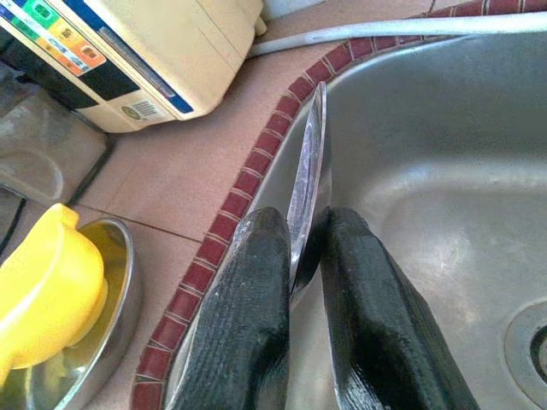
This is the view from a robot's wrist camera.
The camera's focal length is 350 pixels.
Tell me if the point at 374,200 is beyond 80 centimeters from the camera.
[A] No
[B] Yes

A

